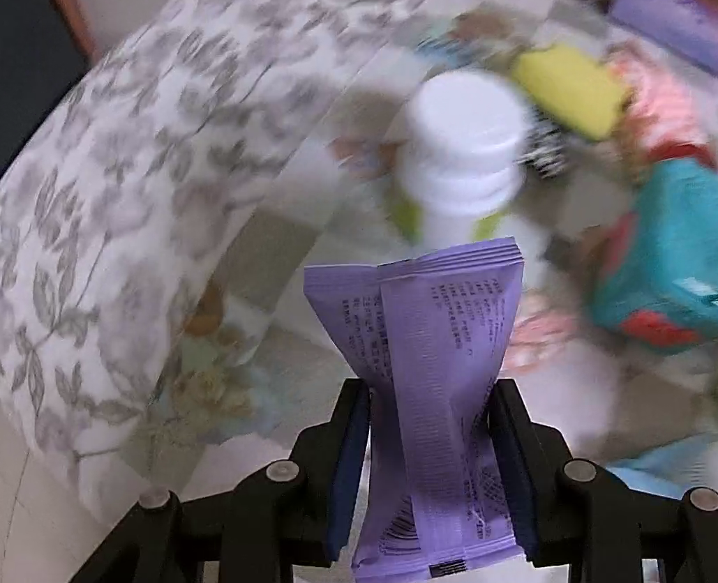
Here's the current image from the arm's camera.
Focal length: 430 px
- please estimate depth for the spot at pixel 587,248
I need it in inches.
- 10 inches
- Compute the depth of the spot at pixel 668,322 in camera coordinates. I need it in inches.
- 7 inches
- In terms of distance from the camera, does the spot at pixel 133,271 exceed the spot at pixel 382,318?
- Yes
- I'd like the distance from the camera to the spot at pixel 297,230. I need it in inches.
- 10 inches
- How far does the spot at pixel 546,80 lie from the point of view of this shot (inches)?
- 9 inches
- Can you measure the spot at pixel 321,51 to the spot at pixel 587,248 (inches)?
- 11 inches
